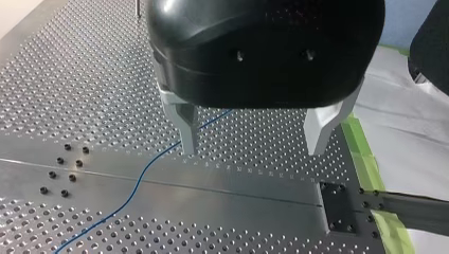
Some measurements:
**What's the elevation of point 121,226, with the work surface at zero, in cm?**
0.0 cm

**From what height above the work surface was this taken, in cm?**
43.9 cm

